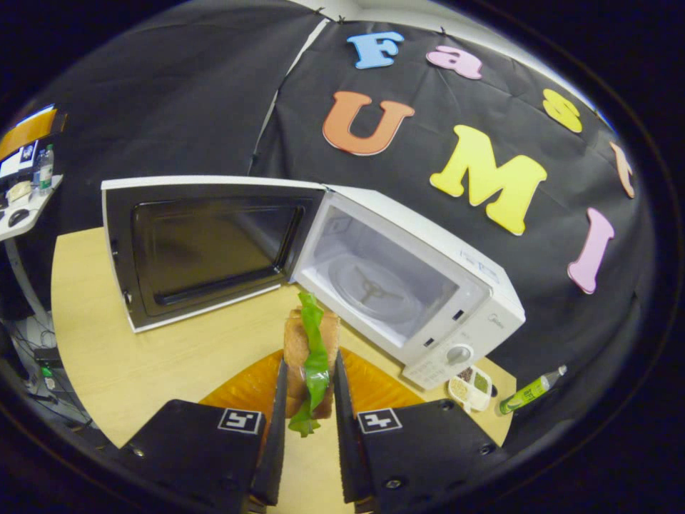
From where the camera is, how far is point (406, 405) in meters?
0.077

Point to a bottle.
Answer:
[528,391]

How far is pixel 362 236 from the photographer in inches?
26.40

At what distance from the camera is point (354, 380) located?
10.5 centimetres

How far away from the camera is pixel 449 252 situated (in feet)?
1.148

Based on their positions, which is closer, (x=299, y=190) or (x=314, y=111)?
(x=299, y=190)

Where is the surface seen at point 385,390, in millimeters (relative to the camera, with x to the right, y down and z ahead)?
(25, 74, 93)

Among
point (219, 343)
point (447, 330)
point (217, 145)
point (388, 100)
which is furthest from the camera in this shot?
point (217, 145)

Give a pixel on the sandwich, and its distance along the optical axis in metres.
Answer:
(310, 350), 0.122 metres

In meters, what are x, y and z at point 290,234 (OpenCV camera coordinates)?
(-0.096, -0.048, 0.413)

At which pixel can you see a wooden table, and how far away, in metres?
[144,357], 0.194 metres

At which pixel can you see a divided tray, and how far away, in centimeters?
(470,389), 38.5 centimeters

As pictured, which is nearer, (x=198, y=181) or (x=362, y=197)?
(x=198, y=181)

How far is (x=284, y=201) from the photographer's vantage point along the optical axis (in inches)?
13.39

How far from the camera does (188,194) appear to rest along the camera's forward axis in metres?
0.201

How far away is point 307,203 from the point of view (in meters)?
0.385

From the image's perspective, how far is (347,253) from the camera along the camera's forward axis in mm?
667

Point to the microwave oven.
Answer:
[408, 285]

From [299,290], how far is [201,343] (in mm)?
263

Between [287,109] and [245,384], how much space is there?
887mm

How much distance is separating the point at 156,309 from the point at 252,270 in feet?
0.633

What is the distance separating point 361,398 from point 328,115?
84.2 centimetres

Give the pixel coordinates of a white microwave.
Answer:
(472, 285)
